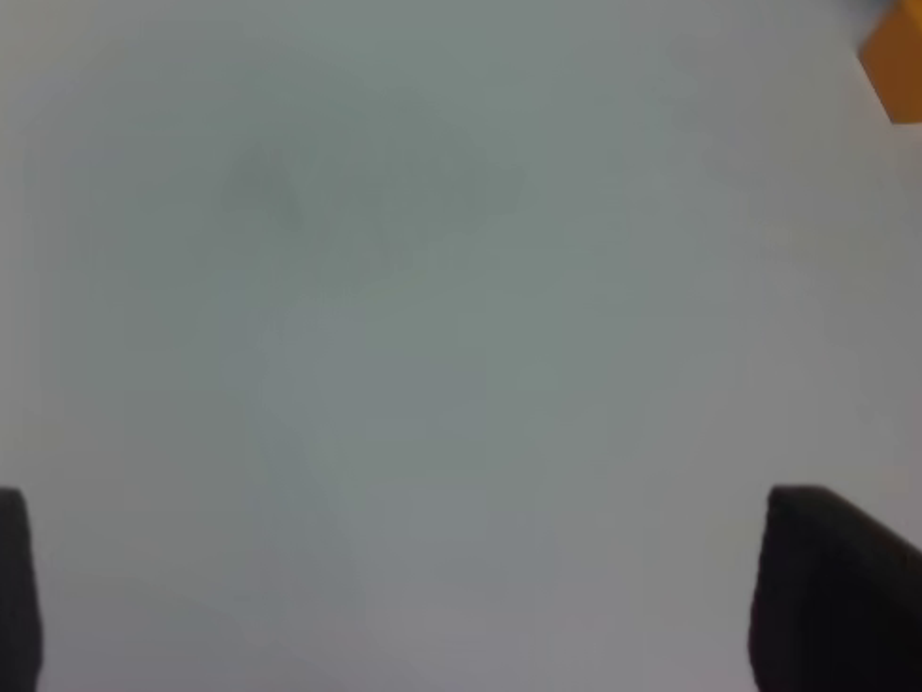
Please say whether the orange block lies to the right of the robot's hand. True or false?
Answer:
true
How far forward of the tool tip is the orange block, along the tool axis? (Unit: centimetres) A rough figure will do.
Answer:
approx. 32 cm
